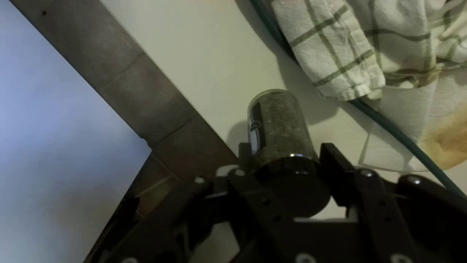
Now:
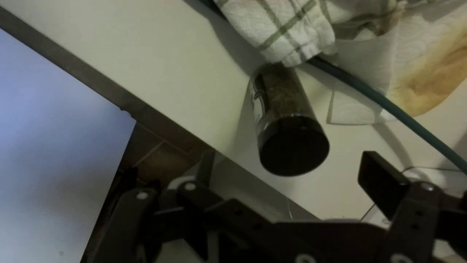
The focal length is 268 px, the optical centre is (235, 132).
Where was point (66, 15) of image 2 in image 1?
[163, 35]
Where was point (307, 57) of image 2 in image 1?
[360, 94]
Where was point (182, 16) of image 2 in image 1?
[255, 50]
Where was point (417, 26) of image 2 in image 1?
[449, 87]
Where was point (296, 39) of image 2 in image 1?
[352, 78]
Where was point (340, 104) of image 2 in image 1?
[374, 146]
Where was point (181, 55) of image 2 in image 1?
[245, 82]
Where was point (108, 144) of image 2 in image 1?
[121, 168]
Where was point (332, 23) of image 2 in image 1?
[383, 71]
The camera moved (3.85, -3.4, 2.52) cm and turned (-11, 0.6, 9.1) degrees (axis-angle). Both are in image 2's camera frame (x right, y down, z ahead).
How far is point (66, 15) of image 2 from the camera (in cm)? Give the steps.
Same point in image 1: (163, 35)
Lens distortion: small
Without the rotation = (163, 35) rotated by (11, -0.6, -9.1) degrees = (133, -14)
Parallax in x = 133 - 66 = 67 px
Pixels from centre = 133 - 235 = -102 px
Depth = (focal length * move right - pixels from centre * move ahead) / parallax = (268 * 3.85 - (-102) * 2.52) / 67 = (1031.8 - (-257.04)) / 67 = 1288.84 / 67 = 19.2 cm
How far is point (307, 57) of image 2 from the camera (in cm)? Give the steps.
Same point in image 1: (360, 94)
Lens distortion: small
Without the rotation = (360, 94) rotated by (11, -0.6, -9.1) degrees = (351, 19)
Parallax in x = 351 - 307 = 44 px
Pixels from centre = 351 - 235 = 116 px
Depth = (focal length * move right - pixels from centre * move ahead) / parallax = (268 * 3.85 - 116 * 2.52) / 44 = (1031.8 - 292.32) / 44 = 739.48 / 44 = 16.8 cm
